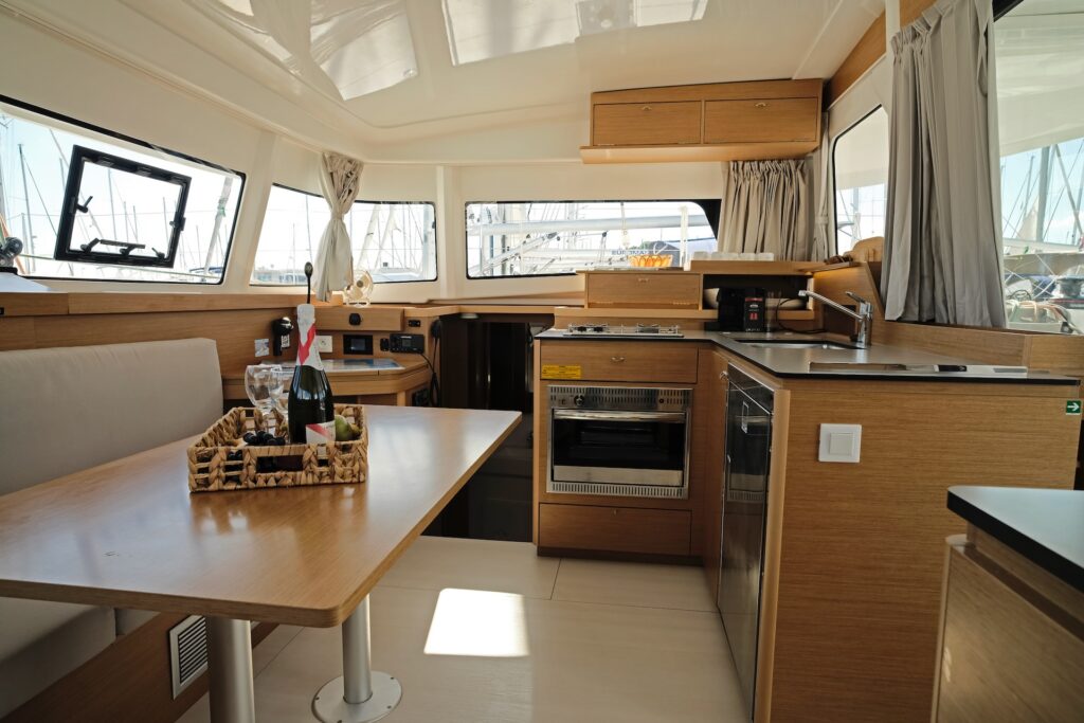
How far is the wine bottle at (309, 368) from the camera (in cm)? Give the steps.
Opposite edges: (311, 304), (311, 443)
Actual size ≈ 28.2 cm
Apparent size = 443 − 304 = 139 px
Focal length ≈ 600 px
Distance from the camera = focal length × actual size ÷ apparent size = 600 × 28.2 ÷ 139 = 121.7 cm
